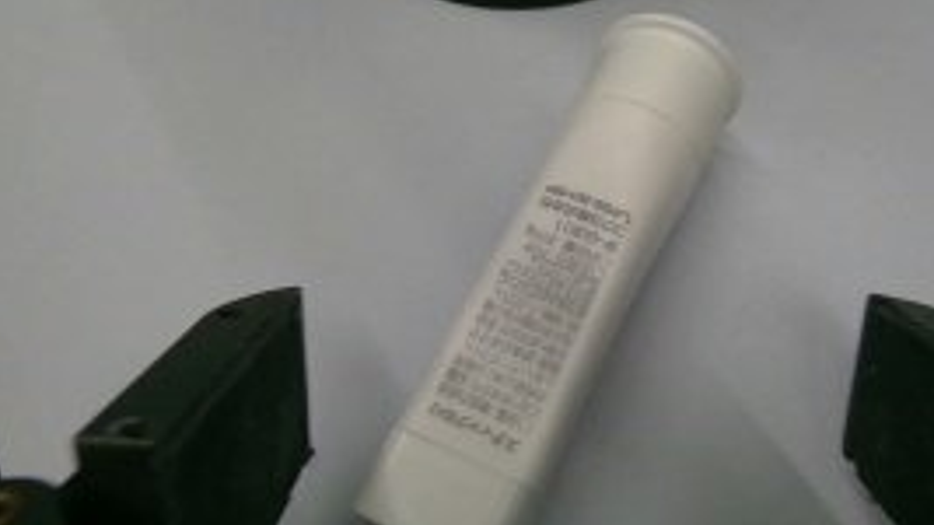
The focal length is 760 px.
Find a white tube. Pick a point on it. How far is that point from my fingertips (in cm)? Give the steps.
Where the fingertips would meet: pixel (562, 320), depth ~ 11.2 cm
White tube: pixel (470, 453), depth ~ 9.4 cm
Forward = object depth - fingertip depth = 9.4 - 11.2 = -1.8 cm
Right of the fingertips ~ -1.3 cm
Down from the fingertips ~ 1.5 cm
Distance = sqrt(forward**2 + right**2 + down**2) = sqrt((-1.8)**2 + (-1.3)**2 + 1.5**2) = 2.7 cm
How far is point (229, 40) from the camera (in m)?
0.160
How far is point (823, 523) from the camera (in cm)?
10.6
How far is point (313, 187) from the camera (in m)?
0.140
